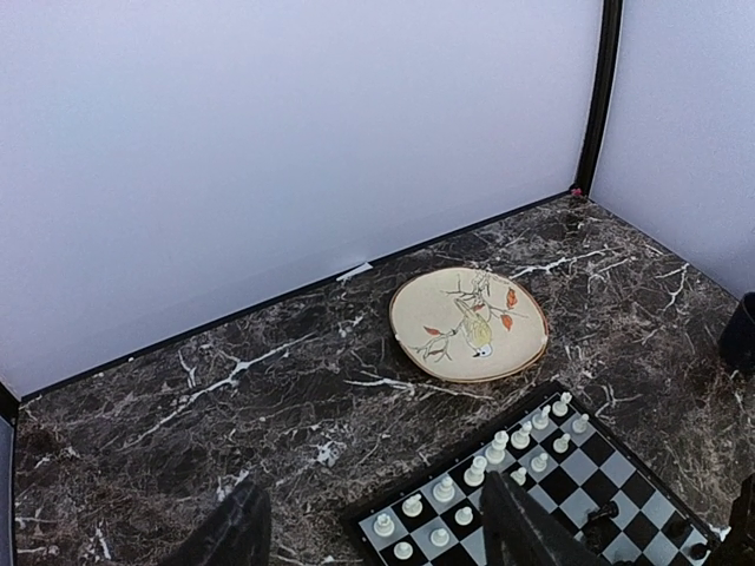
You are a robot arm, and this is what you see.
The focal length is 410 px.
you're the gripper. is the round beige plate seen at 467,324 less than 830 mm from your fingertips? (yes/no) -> Yes
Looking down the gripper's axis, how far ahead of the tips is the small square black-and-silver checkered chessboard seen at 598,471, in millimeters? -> 164 mm
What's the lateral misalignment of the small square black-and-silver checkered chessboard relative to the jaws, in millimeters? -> 227 mm right
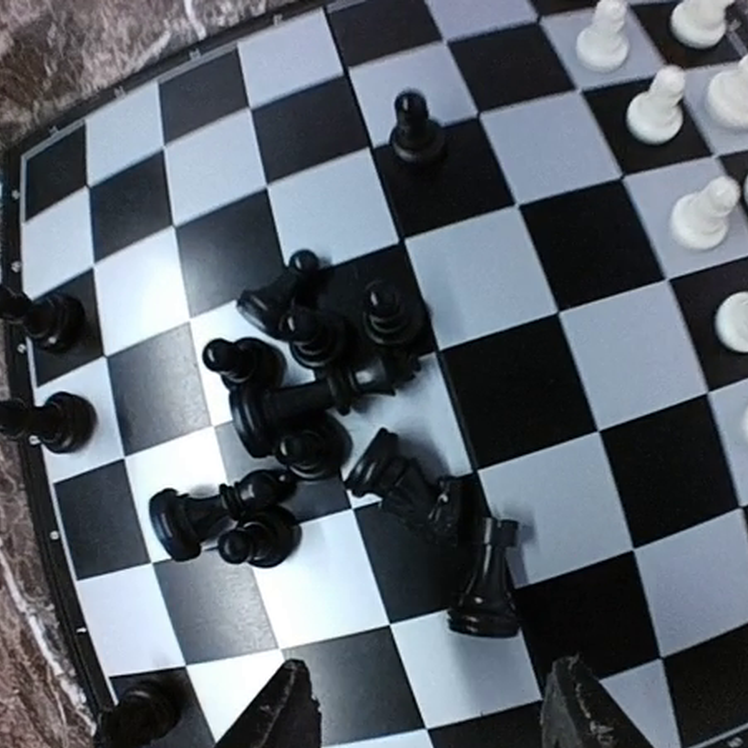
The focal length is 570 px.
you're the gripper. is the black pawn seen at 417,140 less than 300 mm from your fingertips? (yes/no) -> Yes
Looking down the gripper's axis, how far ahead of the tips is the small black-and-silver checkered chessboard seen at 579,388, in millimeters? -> 65 mm
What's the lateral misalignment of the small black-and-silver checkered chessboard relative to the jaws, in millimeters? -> 37 mm right
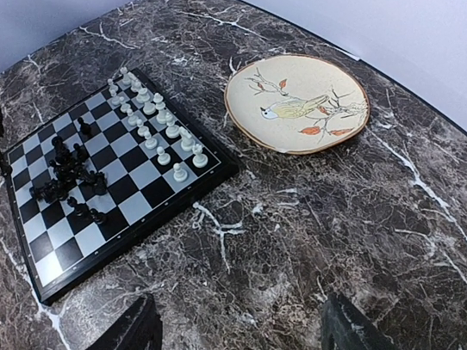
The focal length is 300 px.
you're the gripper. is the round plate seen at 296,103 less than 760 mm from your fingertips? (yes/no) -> Yes
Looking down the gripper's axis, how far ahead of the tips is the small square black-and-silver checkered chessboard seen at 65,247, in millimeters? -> 153 mm
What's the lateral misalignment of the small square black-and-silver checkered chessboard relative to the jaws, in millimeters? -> 201 mm left
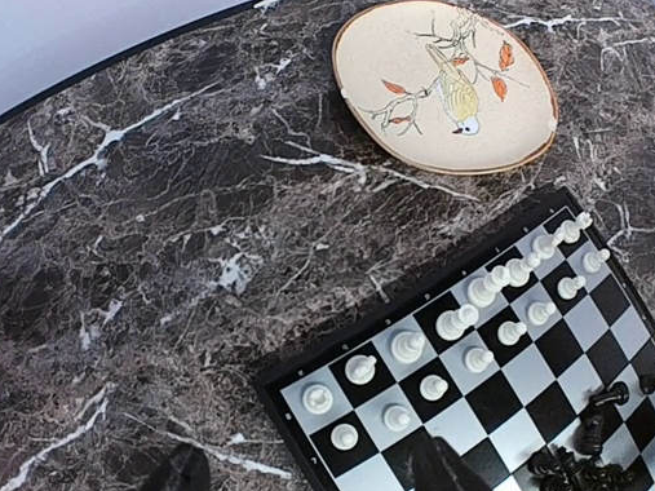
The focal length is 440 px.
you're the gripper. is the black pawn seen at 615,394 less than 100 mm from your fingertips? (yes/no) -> No
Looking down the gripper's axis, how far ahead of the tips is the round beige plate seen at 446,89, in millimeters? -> 312 mm
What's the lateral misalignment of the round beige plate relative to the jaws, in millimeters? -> 120 mm right
